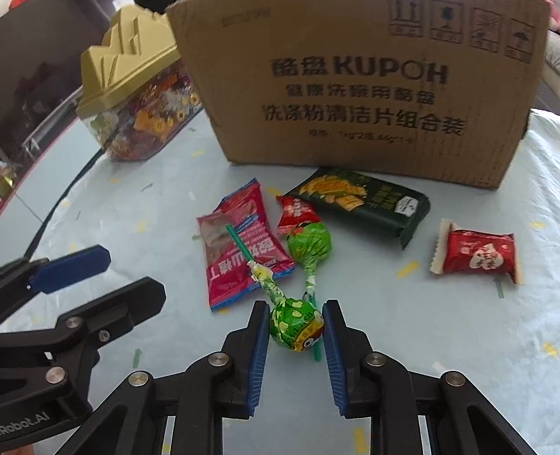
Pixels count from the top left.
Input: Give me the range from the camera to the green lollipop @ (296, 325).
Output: 4.0 inches
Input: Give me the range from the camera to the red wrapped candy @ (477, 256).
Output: 4.6 inches
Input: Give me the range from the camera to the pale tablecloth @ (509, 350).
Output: 3.7 inches
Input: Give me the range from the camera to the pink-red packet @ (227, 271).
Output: 6.1 inches
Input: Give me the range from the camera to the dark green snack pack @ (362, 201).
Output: 6.0 inches
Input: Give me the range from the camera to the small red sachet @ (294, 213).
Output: 6.6 inches
